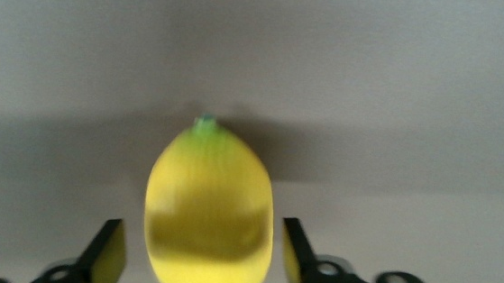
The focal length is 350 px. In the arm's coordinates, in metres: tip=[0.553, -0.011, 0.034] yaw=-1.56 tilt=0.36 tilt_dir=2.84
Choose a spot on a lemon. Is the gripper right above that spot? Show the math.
Lemon: pixel (209, 193)
Spot straight below the gripper: (203, 229)
Gap right in the image ≈ 0.003 m
Gap up in the image ≈ 0.022 m
Image right, in the arm's axes = (cos(yaw), sin(yaw)) = (cos(-1.56), sin(-1.56)) = (0.011, -1.000)
Image up, in the arm's axes = (-sin(yaw), cos(yaw)) = (1.000, 0.011)
Move = gap right × image right + gap up × image up = 0.003 × (0.011, -1.000) + 0.022 × (1.000, 0.011) = (0.022, -0.003) m
Target = tip + move = (0.553, -0.011) + (0.022, -0.003) = (0.575, -0.014) m
Length of the move = √(0.022² + (-0.003)²) = 0.022 m
Lined up (within 0.02 m)? 0.022 ≥ 0.02, so no
